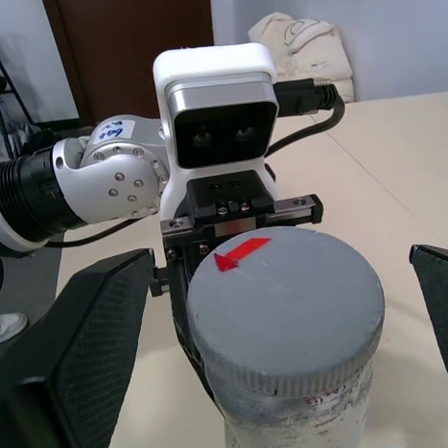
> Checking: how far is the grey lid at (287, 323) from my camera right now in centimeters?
That's 8.6 centimeters.
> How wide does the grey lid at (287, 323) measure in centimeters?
That'd be about 4.6 centimeters.
